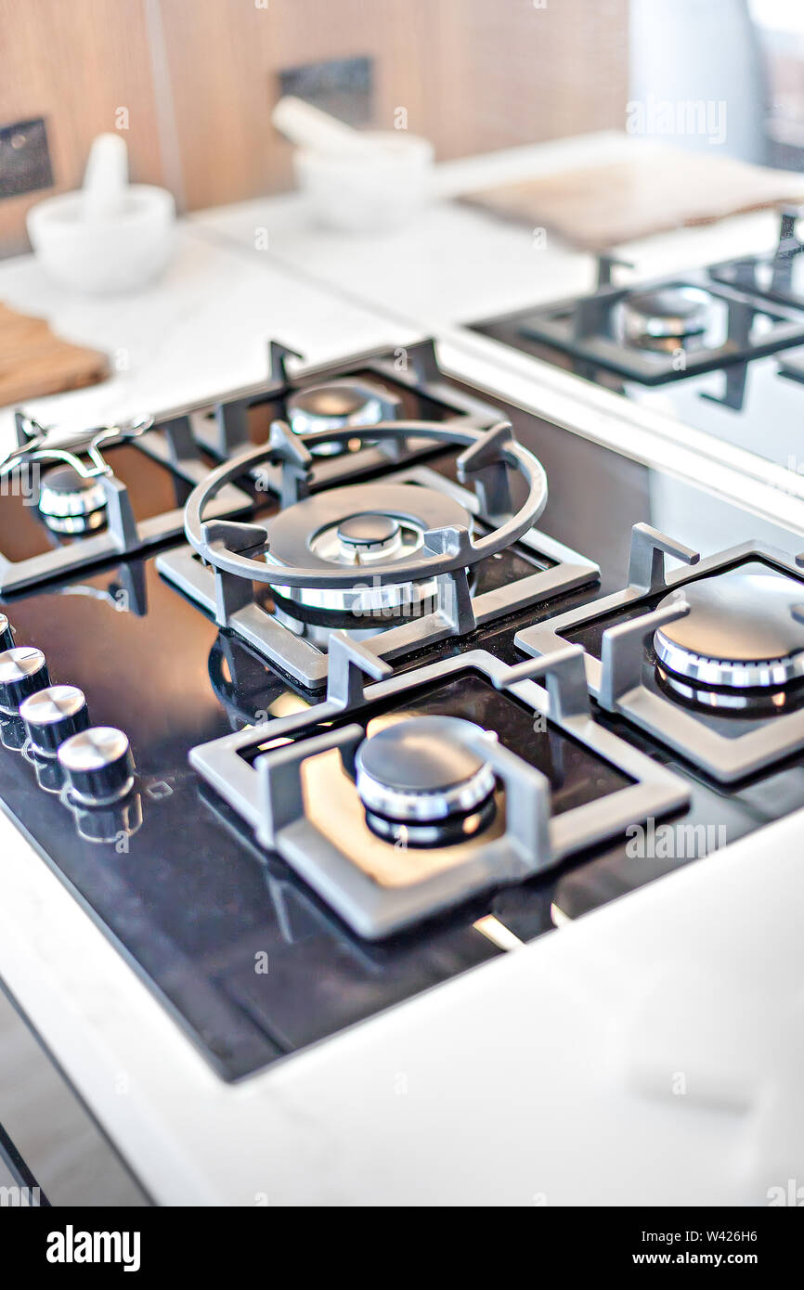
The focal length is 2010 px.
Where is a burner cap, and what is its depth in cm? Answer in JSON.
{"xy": [361, 543], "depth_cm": 122.8}
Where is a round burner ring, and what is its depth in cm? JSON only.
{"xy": [399, 571], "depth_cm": 115.6}
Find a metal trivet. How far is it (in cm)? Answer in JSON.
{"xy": [457, 862], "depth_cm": 101.4}
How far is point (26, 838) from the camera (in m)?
1.075
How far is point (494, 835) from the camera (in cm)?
103.8
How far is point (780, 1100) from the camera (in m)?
0.937
